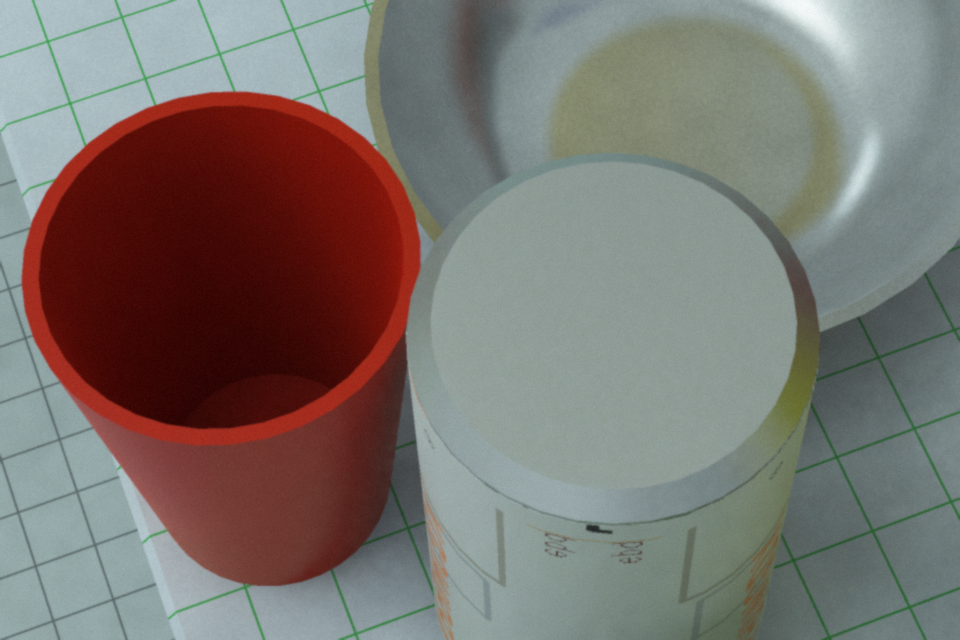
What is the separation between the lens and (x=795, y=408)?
39.9 cm

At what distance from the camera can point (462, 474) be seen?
0.401 m

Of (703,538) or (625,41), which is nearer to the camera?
(703,538)

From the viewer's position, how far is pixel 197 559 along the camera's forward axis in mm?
511

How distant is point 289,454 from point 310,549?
62mm

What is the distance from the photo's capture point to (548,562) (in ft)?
1.350

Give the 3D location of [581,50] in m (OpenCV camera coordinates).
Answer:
(0.023, -0.060, 0.565)

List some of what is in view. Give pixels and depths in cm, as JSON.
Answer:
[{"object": "can", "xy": [608, 404], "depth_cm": 39.7}]

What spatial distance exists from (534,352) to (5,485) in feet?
2.705

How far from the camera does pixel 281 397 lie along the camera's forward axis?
529 millimetres

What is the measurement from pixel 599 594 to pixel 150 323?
0.121m

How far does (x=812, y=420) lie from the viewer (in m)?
0.528

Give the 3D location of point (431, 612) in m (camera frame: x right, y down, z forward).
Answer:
(-0.010, 0.059, 0.511)

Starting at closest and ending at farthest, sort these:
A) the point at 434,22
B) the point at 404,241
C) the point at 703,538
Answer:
the point at 703,538 → the point at 404,241 → the point at 434,22

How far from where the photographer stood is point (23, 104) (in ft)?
1.859

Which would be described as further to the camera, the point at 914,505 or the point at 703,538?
the point at 914,505

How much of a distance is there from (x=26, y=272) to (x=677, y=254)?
11.5 centimetres

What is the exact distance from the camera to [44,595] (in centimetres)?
116.4
